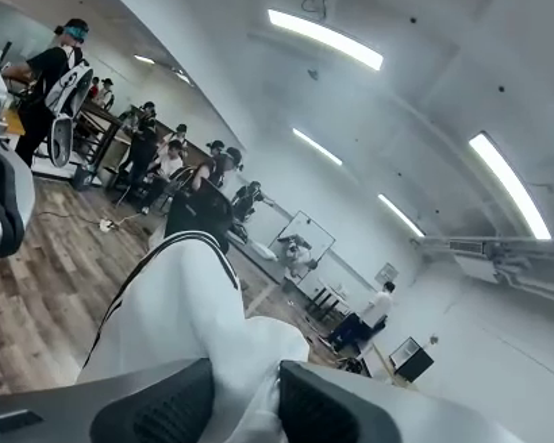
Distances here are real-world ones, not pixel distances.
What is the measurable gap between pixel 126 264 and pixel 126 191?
5.220 ft

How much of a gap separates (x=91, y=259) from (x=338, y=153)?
5.48m

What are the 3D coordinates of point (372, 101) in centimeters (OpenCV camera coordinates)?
(156.4, -197.9, 314.8)

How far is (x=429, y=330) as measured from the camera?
10.828ft

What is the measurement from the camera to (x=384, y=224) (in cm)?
520.0

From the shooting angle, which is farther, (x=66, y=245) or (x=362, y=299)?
(x=362, y=299)

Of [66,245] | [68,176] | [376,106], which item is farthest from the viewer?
[376,106]

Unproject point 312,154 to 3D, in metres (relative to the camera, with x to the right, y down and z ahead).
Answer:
(0.941, -1.750, 5.411)

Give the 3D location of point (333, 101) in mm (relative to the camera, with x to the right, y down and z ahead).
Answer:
(1098, -2306, 3804)

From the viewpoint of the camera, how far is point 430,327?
3331mm

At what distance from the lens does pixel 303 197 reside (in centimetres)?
541.1

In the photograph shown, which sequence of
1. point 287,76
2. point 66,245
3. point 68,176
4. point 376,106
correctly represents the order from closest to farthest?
1. point 66,245
2. point 68,176
3. point 376,106
4. point 287,76

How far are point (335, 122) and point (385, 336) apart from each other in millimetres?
5025

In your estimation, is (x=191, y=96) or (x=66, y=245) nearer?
(x=66, y=245)

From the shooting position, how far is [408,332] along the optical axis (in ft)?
12.22

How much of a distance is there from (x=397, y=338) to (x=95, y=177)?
22.062 ft

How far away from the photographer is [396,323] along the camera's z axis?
432.3cm

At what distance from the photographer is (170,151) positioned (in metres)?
3.31

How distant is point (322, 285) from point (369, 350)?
2.25m

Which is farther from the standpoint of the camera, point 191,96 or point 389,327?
point 191,96

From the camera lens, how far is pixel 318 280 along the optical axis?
17.230 feet

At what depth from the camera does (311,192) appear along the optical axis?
17.698ft

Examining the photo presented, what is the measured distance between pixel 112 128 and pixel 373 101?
13.354 ft
